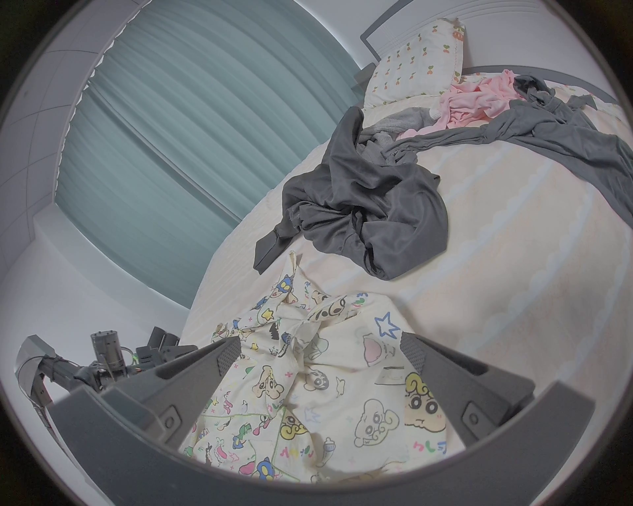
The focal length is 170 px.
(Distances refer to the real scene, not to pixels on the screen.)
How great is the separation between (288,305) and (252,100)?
1.492m

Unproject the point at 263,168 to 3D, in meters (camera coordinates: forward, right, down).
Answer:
(1.295, -0.430, -0.702)

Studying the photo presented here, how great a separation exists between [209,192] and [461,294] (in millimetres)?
1683

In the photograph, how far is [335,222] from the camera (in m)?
0.271

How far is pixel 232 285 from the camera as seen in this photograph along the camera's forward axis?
0.554 metres

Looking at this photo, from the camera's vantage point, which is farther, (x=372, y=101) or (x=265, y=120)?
(x=265, y=120)

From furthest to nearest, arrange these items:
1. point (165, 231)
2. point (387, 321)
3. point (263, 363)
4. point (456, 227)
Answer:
1. point (165, 231)
2. point (263, 363)
3. point (456, 227)
4. point (387, 321)

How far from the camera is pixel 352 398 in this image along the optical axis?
12.7cm

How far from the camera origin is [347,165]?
21.9 centimetres

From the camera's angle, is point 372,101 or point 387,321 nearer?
point 387,321

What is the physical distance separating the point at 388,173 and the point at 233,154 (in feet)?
4.616

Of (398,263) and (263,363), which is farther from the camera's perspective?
(263,363)

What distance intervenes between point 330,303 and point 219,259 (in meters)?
1.050

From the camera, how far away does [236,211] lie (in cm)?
145.4

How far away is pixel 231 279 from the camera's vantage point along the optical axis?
60.2 centimetres

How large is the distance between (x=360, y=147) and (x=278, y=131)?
3.826 ft

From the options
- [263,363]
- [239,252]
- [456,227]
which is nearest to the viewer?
[456,227]

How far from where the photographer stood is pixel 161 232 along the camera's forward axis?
4.522 ft

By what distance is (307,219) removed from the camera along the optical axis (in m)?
0.300

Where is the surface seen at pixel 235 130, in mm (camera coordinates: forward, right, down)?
(1076, -625, -955)

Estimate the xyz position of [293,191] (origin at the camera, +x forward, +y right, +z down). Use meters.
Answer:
(0.311, -0.041, -0.117)

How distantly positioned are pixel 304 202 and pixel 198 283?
213.6 centimetres

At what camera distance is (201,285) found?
1027mm
